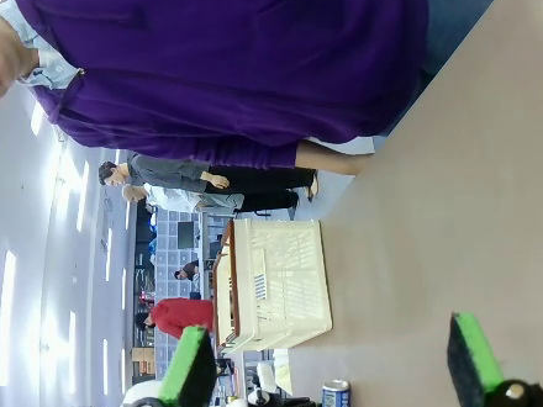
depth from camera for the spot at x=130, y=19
Looks like 21.7 in.

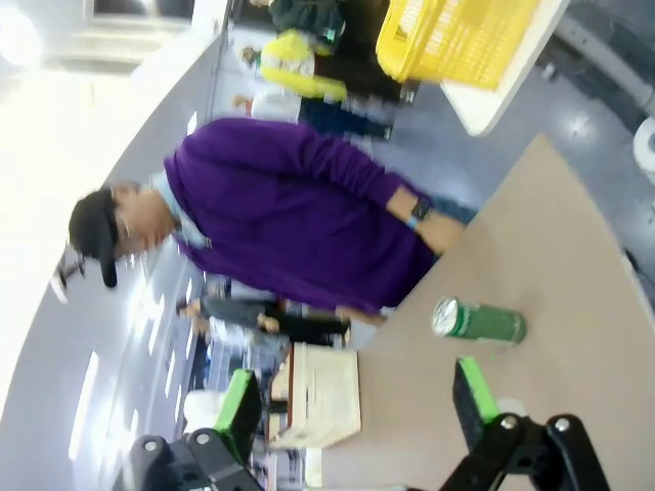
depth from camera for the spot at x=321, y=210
Looks like 30.3 in.

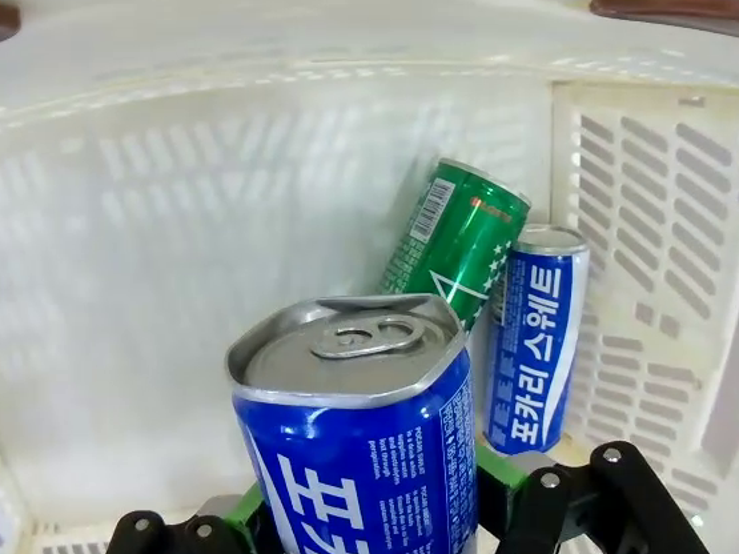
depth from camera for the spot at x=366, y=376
Looks like 3.5 in.

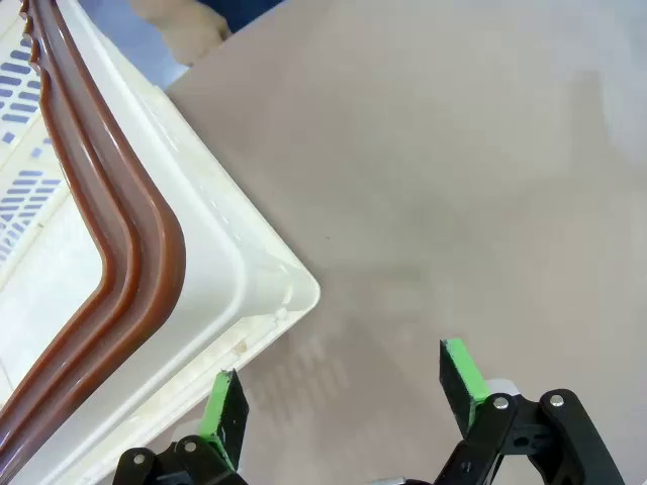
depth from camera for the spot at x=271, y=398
Looks like 10.2 in.

